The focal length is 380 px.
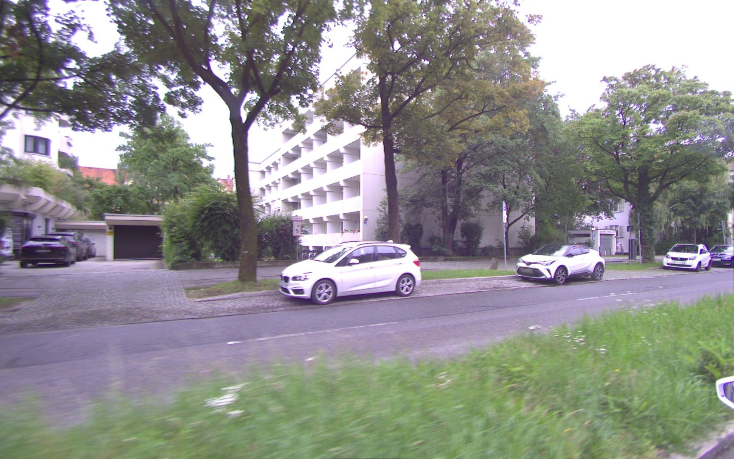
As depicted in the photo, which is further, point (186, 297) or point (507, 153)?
point (507, 153)

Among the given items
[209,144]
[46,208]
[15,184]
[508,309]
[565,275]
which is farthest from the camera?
[209,144]

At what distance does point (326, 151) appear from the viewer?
3354 cm

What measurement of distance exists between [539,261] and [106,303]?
1436 cm

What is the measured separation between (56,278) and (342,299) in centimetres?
1019

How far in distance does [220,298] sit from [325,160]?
25.1 m

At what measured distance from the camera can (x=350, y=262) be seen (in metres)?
10.5

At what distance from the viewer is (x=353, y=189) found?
3138 cm

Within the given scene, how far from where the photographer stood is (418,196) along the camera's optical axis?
2584 cm

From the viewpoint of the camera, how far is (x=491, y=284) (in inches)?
528

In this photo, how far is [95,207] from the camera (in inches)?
1682

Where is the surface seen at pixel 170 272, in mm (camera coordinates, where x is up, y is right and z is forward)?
(-1526, -7821, 14771)

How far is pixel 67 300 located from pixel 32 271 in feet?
24.8

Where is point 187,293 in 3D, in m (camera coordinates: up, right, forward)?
(-1.68, -5.23, 10.82)

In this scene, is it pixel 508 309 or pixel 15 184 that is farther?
pixel 15 184

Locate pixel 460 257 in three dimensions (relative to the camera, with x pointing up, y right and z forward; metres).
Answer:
(-1.63, 6.20, 25.72)

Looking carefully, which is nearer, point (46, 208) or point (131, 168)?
point (46, 208)

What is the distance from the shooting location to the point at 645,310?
4840mm

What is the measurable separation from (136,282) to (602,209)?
42.0 metres

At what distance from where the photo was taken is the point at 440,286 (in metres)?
12.6

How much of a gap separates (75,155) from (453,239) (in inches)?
2083

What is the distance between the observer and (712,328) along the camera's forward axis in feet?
14.0

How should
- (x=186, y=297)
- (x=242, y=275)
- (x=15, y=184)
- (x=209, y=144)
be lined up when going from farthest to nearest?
(x=209, y=144) > (x=15, y=184) > (x=242, y=275) > (x=186, y=297)
